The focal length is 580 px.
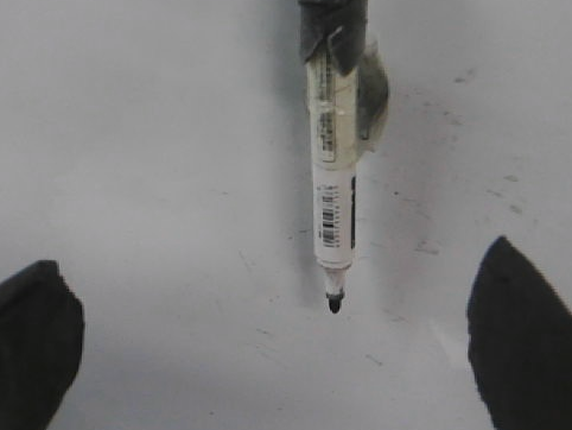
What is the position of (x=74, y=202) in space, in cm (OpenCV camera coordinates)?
(-9.0, -0.5, 24.8)

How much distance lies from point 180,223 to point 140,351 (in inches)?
2.88

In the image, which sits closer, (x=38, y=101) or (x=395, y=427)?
(x=38, y=101)

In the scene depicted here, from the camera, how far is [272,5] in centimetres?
19.8

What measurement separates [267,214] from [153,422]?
13.2 cm

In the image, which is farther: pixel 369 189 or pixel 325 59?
pixel 369 189

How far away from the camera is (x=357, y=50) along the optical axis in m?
0.176

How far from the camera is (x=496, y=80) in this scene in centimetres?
19.5

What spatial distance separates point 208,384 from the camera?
0.910ft

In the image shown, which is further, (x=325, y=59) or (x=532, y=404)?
(x=325, y=59)

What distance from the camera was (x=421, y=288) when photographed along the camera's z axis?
0.234m

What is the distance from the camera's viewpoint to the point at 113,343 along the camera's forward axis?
27.9 cm

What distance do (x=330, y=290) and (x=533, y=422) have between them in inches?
5.01

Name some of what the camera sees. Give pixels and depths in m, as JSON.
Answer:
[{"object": "whiteboard", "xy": [75, 94], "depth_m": 0.226}]

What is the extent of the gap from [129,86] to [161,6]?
33 millimetres

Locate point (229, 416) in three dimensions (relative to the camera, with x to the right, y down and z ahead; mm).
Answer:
(-27, 94, 282)

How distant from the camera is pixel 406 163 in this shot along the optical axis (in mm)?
213

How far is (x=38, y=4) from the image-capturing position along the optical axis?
0.699 feet
